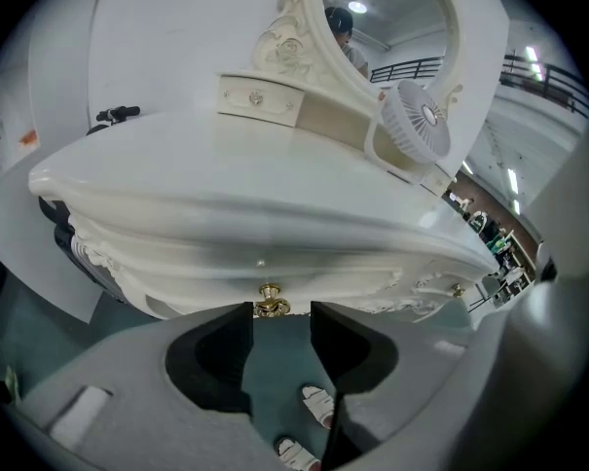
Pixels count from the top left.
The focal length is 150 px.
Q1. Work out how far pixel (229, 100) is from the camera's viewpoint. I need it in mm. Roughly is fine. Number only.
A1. 208

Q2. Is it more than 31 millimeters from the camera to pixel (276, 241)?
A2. yes

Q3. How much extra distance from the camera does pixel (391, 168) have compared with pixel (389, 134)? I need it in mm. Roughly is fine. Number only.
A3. 36

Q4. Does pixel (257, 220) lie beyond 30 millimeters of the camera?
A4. yes

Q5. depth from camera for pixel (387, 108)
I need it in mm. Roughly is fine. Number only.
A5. 156

